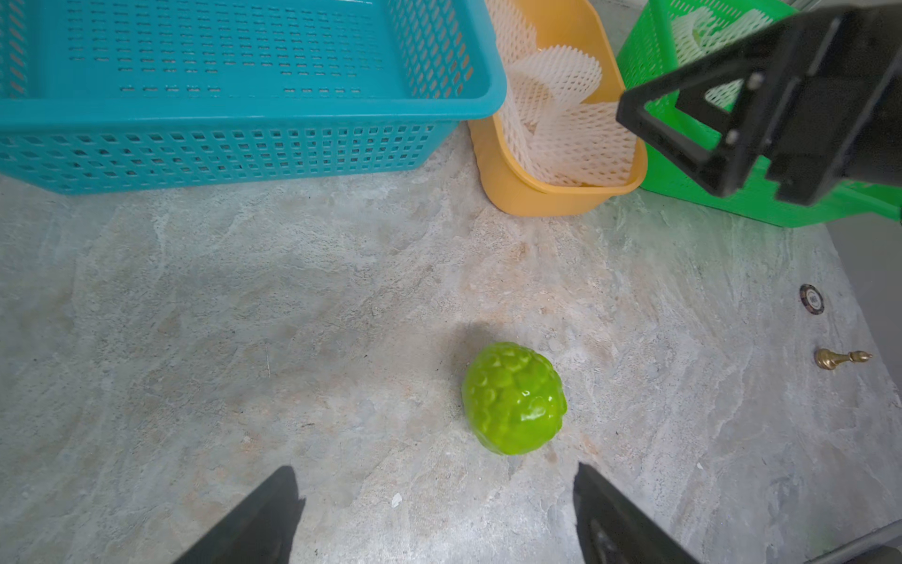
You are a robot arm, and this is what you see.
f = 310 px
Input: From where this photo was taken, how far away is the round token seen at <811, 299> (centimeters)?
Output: 42.0 cm or so.
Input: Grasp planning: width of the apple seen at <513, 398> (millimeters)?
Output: Approximately 69 mm.
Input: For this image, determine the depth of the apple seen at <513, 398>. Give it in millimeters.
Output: Roughly 205 mm from the viewpoint.
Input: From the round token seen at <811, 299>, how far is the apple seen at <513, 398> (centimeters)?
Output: Estimated: 50.2 cm.
